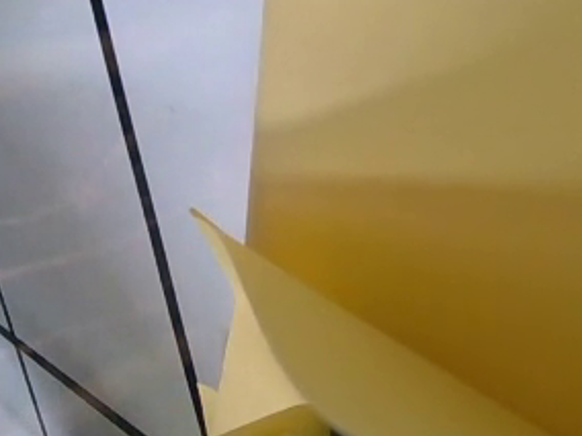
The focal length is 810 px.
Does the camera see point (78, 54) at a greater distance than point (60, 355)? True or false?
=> False.
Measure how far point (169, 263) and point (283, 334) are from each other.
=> Approx. 39 millimetres.
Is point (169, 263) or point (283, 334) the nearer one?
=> Point (283, 334).
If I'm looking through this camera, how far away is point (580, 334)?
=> Approx. 66 millimetres.
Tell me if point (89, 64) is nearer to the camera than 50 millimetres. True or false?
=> False.
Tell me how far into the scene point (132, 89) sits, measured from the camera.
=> Approx. 115 millimetres.
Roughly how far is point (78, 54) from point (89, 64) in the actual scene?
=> Approx. 3 millimetres.
